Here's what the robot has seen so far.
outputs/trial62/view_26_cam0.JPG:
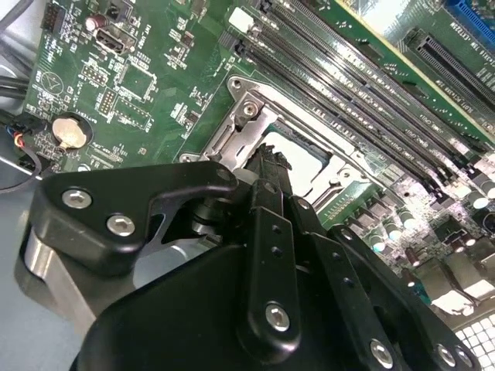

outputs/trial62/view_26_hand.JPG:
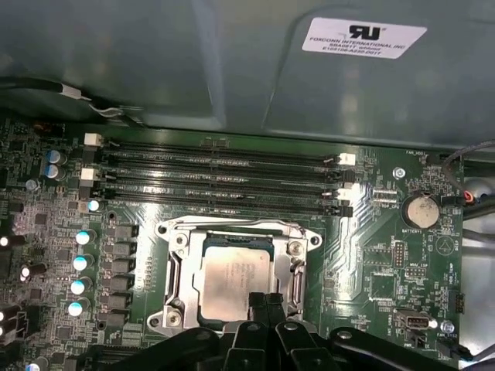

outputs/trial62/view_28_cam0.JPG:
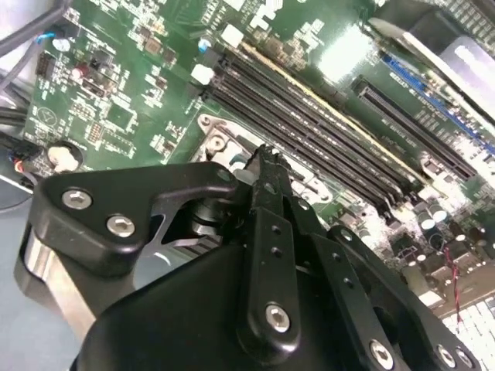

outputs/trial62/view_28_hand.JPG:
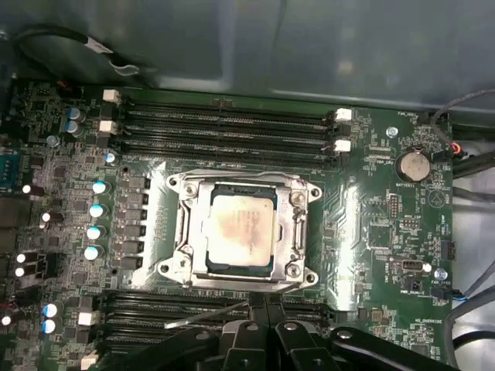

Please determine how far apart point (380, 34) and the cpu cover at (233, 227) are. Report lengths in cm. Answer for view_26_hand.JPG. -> roughly 13.2 centimeters
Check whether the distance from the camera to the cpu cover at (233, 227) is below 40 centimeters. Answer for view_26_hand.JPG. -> yes
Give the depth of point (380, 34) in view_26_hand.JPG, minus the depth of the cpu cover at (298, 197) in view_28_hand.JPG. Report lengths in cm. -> -11.6 centimeters
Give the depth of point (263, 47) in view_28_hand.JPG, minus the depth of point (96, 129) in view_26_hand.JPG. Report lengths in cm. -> -3.5 centimeters
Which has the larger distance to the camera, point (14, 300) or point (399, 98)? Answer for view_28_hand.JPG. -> point (399, 98)
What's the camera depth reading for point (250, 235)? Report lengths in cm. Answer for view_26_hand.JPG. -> roughly 18.6 centimeters
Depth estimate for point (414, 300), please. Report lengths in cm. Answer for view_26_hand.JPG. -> roughly 19.1 centimeters
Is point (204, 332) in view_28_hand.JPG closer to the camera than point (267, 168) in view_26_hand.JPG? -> yes
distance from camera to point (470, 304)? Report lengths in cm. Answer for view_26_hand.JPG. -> roughly 20.6 centimeters
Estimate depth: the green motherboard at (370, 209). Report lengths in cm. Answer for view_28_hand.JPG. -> roughly 20.5 centimeters
